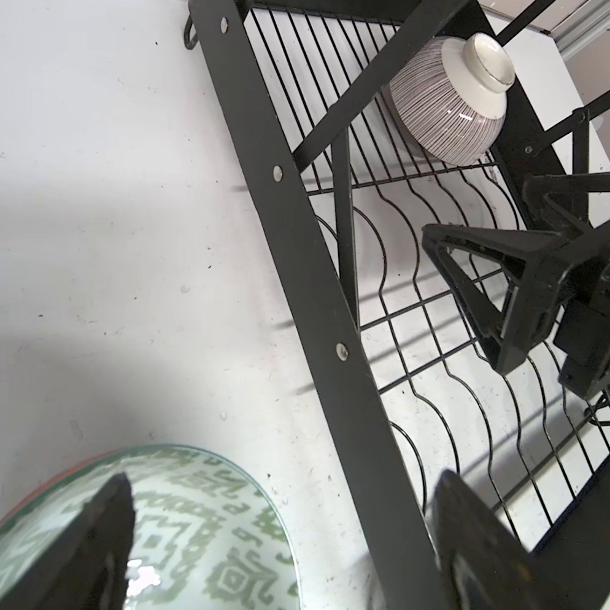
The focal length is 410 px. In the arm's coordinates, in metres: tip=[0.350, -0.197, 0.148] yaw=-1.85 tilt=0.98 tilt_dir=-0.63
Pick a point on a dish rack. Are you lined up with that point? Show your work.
Dish rack: at (310, 27)
Where the gripper would land if lowered straight down: (186, 480)
Offset right in the image ≈ 0.091 m
Offset up in the image ≈ 0.319 m
Image right, in the arm's axes = (cos(yaw), sin(yaw)) = (cos(-1.85), sin(-1.85)) = (-0.276, -0.961)
Image up, in the arm's axes = (-sin(yaw), cos(yaw)) = (0.961, -0.276)
Move = offset right × image right + offset up × image up = 0.091 × (-0.276, -0.961) + 0.319 × (0.961, -0.276) = (0.281, -0.175) m
Goal = tip + move = (0.350, -0.197) + (0.281, -0.175) = (0.631, -0.372) m
Distance to move = √(0.281² + (-0.175)²) = 0.331 m
Lined up (within 0.02 m)? 0.331 ≥ 0.02, so no
